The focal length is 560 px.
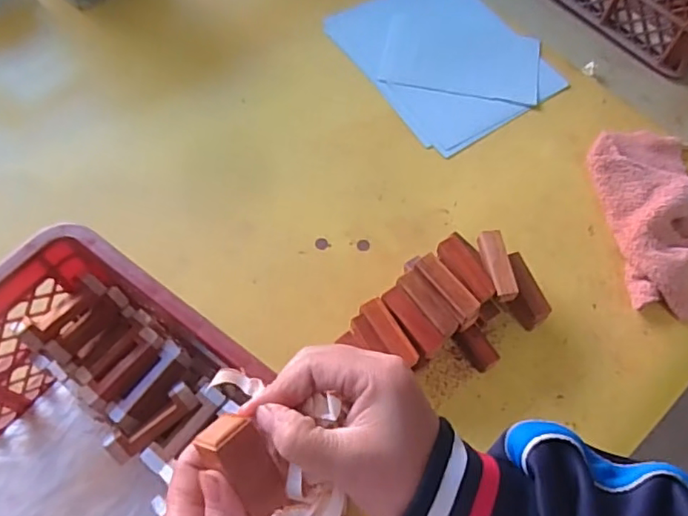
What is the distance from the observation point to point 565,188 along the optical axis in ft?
2.340

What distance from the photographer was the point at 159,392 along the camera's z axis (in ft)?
1.586

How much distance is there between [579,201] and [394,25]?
1.244 ft

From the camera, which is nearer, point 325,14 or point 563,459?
point 563,459

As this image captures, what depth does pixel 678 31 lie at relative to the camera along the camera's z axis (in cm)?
75.8

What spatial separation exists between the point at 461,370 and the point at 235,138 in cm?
41.5

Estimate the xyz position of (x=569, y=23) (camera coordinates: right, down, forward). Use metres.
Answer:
(0.345, -0.358, 0.851)

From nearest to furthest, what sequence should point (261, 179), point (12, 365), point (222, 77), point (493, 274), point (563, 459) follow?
1. point (563, 459)
2. point (12, 365)
3. point (493, 274)
4. point (261, 179)
5. point (222, 77)

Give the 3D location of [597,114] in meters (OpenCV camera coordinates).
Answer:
(0.350, -0.198, 0.770)

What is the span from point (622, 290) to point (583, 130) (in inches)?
9.24

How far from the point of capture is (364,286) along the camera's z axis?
0.653 m

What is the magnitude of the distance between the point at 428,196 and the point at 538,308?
20.1cm

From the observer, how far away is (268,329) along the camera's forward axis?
631 mm

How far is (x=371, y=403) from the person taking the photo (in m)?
0.262

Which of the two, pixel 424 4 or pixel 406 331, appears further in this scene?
pixel 424 4

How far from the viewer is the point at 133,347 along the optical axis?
50.0 cm

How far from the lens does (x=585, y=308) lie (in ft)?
2.095

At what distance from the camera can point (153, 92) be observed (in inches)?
30.80

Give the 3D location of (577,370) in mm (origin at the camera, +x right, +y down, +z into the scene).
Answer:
(255, 122, 608)

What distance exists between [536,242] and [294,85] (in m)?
0.389

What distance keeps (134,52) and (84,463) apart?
0.558 meters

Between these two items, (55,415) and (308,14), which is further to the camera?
(308,14)

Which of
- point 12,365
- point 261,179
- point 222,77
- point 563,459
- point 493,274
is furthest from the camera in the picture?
point 222,77
